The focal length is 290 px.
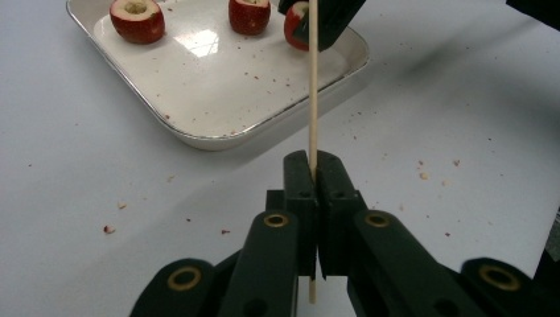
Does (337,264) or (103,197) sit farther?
(103,197)

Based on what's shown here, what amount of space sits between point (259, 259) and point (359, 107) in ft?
0.497

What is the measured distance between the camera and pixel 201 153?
0.476 feet

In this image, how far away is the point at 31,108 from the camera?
0.465 ft

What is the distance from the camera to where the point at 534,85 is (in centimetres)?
24.5

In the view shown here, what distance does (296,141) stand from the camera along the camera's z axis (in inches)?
6.35

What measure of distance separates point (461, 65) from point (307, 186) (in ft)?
0.771

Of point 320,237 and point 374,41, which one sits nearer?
point 320,237

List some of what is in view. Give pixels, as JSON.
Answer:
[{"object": "thin wooden skewer", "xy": [313, 99]}]

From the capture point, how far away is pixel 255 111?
16.4 centimetres

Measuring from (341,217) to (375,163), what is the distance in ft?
0.321

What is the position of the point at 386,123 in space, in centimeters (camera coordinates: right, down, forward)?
(6.8, -2.3, 18.4)

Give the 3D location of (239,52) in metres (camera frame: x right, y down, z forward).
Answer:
(-0.027, -0.071, 0.192)

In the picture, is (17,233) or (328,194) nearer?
(328,194)

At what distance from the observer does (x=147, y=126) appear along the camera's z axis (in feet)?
0.489

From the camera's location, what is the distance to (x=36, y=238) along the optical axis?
11.0cm

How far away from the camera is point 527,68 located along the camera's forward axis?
0.261 meters

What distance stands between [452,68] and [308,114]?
14.9 centimetres
